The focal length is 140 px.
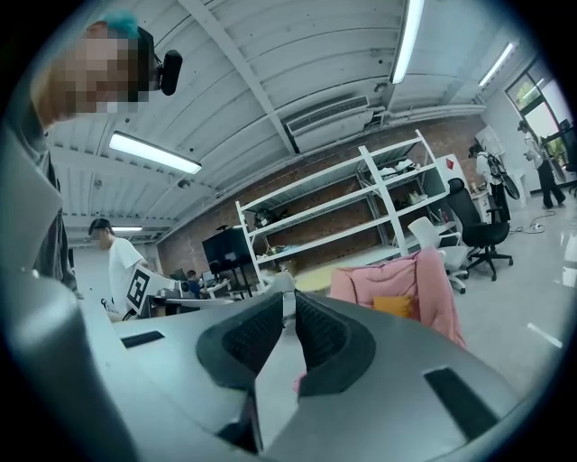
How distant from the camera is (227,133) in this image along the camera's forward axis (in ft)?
5.362

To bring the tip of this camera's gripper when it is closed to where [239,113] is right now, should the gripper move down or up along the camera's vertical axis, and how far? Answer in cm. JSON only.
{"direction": "up", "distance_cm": 154.4}

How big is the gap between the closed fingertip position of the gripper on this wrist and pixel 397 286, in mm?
802

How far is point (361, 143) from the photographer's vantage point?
2115 mm

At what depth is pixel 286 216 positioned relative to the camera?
196.6 centimetres

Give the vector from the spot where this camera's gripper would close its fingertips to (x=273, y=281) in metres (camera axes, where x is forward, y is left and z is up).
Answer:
(1.662, 0.199, -0.653)

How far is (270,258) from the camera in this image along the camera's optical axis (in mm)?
1905

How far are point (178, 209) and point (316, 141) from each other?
148.67 inches

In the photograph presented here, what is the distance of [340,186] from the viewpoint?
2210mm

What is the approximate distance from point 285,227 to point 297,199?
550mm

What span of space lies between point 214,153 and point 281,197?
1.364 m

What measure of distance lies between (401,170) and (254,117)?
2.159 m

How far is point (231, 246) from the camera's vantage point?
2363 millimetres

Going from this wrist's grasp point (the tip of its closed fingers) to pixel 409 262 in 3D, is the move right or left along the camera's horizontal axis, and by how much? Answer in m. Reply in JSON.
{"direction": "right", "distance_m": 0.667}

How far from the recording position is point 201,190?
8.582 feet

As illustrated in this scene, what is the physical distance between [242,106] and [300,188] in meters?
1.371

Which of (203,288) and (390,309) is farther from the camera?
(203,288)

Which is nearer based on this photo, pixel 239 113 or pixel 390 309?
pixel 390 309

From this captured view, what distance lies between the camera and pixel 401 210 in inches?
55.92

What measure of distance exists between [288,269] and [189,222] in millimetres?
3185

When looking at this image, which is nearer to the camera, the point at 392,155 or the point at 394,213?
the point at 394,213

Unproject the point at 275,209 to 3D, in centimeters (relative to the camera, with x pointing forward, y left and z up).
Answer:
(255.0, 25.3, 35.9)

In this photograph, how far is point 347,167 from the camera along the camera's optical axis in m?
1.723

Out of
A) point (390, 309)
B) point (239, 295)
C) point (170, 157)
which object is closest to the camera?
point (390, 309)

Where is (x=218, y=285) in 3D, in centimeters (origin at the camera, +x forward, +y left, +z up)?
(244.3, 140.4, -113.7)

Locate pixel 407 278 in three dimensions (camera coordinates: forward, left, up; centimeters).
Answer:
(56.8, -63.6, -26.5)

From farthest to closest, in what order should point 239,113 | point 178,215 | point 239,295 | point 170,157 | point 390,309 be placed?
point 178,215, point 239,295, point 239,113, point 170,157, point 390,309
